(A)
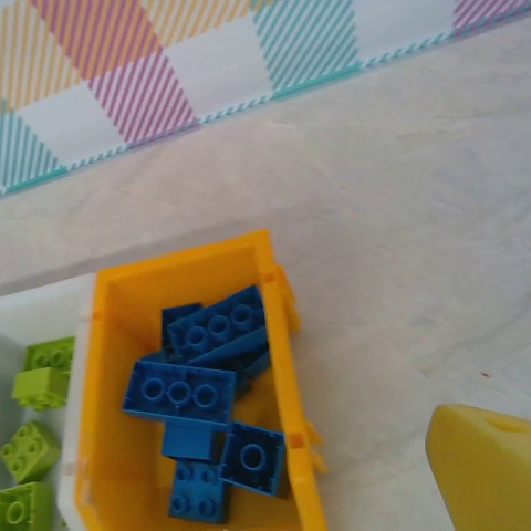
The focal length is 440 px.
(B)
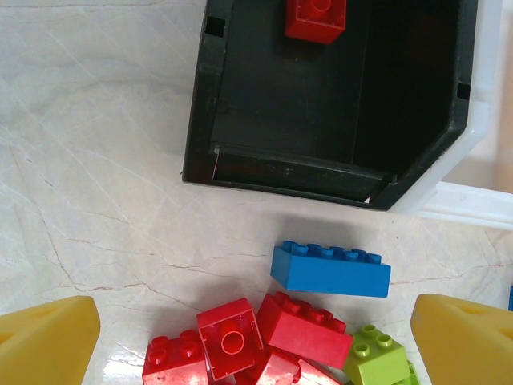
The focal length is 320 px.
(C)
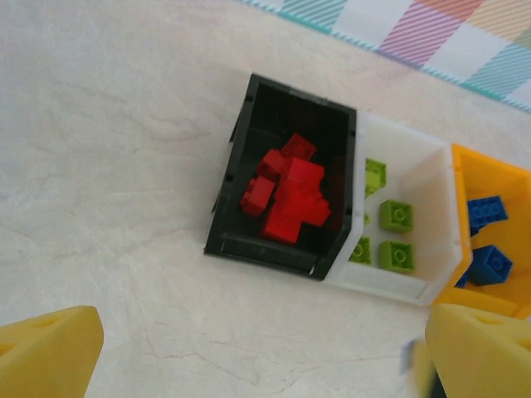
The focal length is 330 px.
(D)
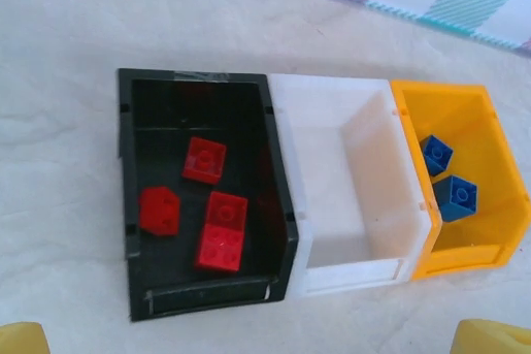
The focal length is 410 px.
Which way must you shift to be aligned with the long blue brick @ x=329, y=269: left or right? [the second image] Right for the long blue brick @ x=329, y=269.
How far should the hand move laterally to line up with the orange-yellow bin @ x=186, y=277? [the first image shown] 0.5 inches to the left, more or less.
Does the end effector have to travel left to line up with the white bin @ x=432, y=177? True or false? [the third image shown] False
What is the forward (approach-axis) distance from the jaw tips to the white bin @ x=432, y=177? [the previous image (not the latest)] 11.0 inches ahead.
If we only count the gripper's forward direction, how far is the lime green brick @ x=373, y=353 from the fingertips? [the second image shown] It's 2.3 inches.
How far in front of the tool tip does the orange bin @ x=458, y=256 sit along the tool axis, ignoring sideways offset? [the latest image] The orange bin @ x=458, y=256 is 9.5 inches ahead.
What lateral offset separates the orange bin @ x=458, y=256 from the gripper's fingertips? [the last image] 7.8 inches to the right, approximately.
